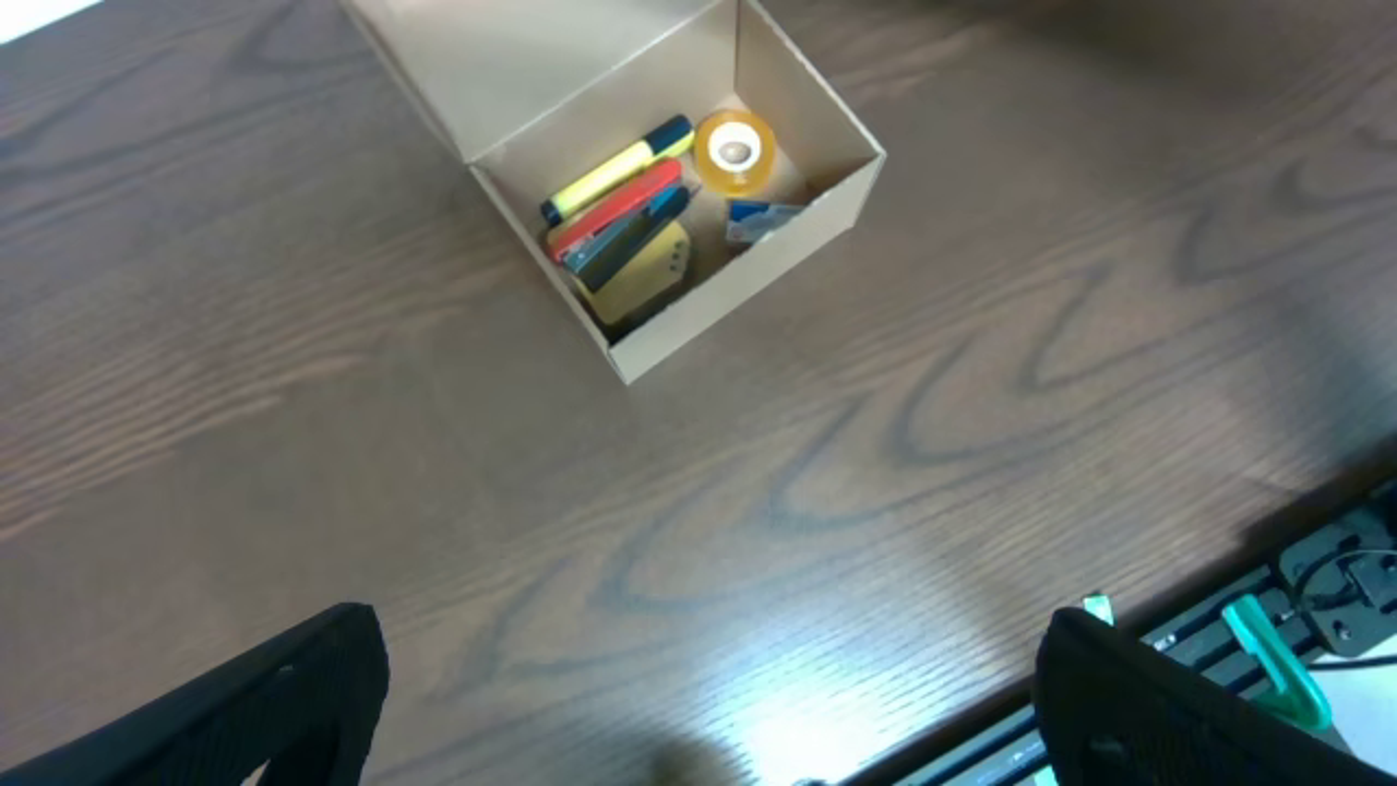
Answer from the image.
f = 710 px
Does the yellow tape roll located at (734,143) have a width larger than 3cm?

yes

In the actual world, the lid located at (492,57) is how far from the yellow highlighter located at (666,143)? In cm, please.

Close to 11.9cm.

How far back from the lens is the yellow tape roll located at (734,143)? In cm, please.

Estimated at 48.5cm.

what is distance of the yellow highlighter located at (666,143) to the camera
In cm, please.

47.2cm.

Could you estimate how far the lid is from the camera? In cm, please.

Somewhere near 41.4cm.

